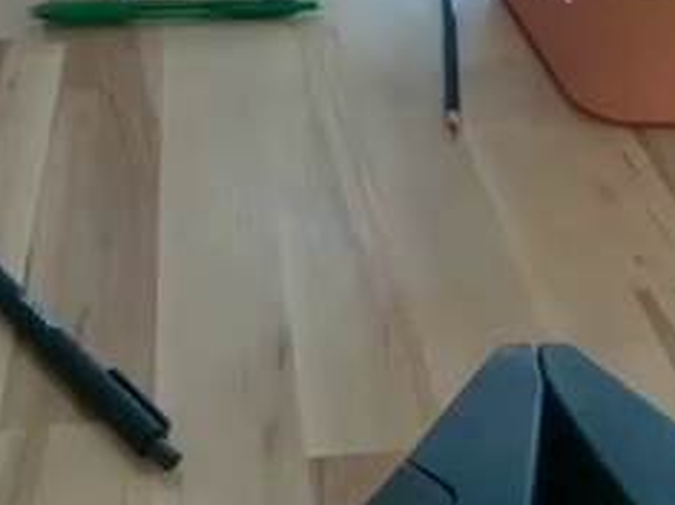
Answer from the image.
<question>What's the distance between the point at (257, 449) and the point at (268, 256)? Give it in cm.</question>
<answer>8.7 cm</answer>
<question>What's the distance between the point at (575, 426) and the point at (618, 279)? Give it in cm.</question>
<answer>29.0 cm</answer>
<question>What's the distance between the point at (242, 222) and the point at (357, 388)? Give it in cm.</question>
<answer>9.2 cm</answer>
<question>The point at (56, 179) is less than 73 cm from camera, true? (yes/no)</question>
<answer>yes</answer>
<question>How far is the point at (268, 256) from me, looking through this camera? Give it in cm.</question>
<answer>35.1 cm</answer>
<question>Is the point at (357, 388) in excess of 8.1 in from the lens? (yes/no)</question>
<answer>yes</answer>
